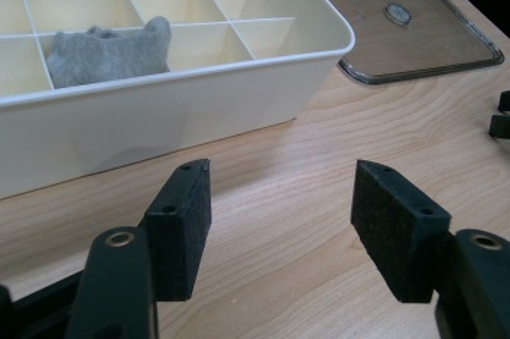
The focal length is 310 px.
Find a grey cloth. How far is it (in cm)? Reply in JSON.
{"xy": [96, 55], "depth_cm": 15.5}
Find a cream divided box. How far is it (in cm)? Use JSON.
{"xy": [36, 134], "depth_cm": 12.9}
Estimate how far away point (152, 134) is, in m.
0.171
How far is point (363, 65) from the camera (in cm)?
32.4
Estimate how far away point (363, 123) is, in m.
0.280
